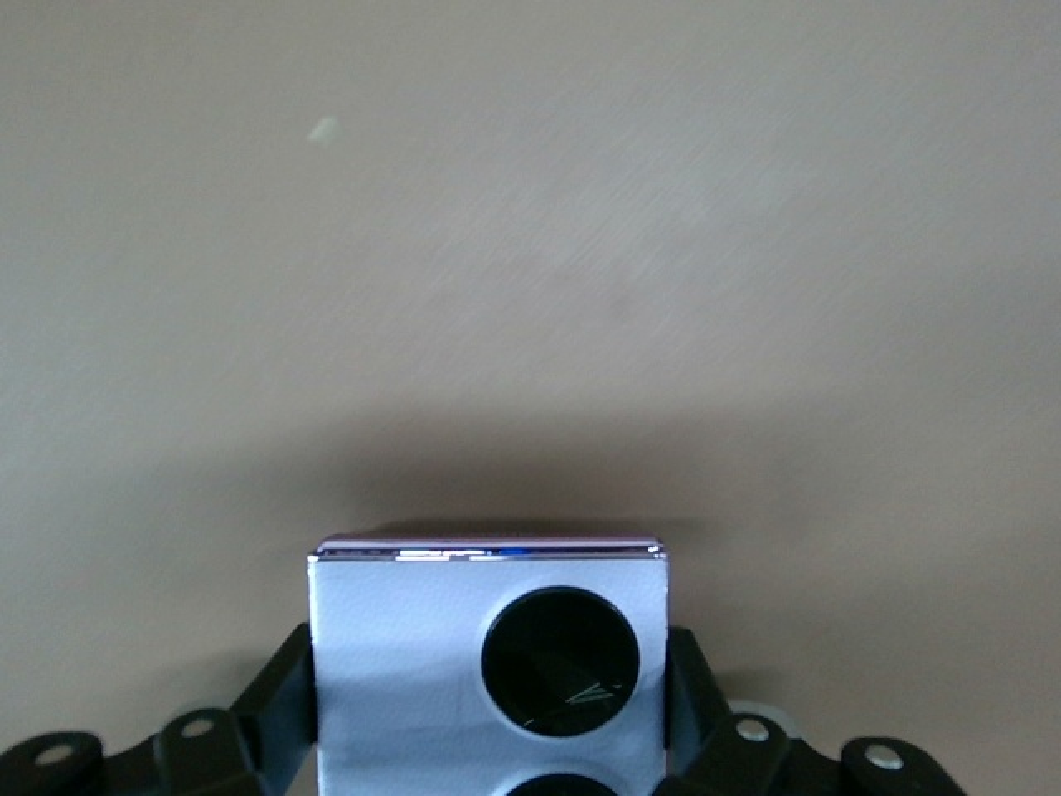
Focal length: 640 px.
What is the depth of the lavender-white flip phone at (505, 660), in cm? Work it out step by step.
Actual size ≈ 7.1 cm
Edge pixels: (314, 660), (663, 660)
Apparent size = 663 - 314 = 349 px
Distance from the camera = focal length · actual size / apparent size = 640 · 7.1 / 349 = 13.0 cm
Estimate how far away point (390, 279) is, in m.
0.143
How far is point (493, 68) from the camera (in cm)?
14.0
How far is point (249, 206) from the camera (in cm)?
14.3
